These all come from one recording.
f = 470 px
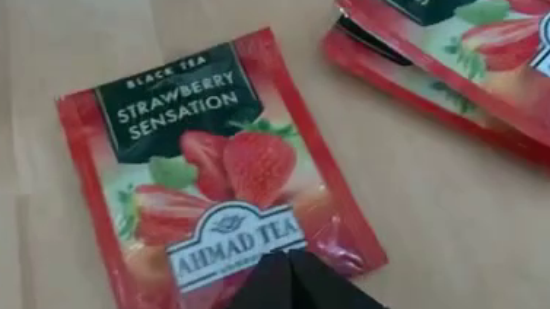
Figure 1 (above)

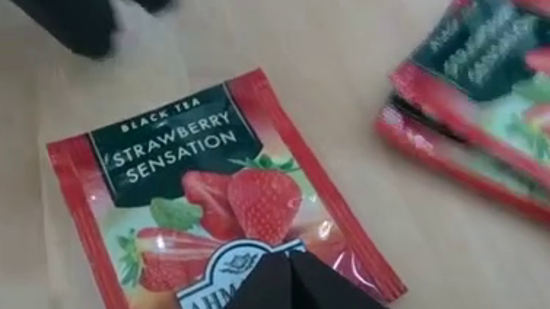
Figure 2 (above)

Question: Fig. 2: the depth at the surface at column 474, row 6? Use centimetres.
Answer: approximately 15.1 cm

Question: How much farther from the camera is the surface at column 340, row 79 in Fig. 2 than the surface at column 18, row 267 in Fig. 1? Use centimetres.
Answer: 3.3 cm

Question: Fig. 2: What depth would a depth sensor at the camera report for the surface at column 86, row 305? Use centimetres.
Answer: approximately 11.3 cm

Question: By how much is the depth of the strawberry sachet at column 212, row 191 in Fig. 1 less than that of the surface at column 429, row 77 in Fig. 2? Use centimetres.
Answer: 2.0 cm

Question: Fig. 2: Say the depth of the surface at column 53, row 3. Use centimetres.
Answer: approximately 12.4 cm

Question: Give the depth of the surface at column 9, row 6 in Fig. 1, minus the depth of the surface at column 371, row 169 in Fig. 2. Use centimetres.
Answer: 2.1 cm

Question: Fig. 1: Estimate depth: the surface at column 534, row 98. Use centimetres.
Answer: approximately 12.4 cm

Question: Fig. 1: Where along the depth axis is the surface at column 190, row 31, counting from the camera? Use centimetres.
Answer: approximately 14.7 cm

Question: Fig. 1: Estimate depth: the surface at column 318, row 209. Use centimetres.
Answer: approximately 11.7 cm

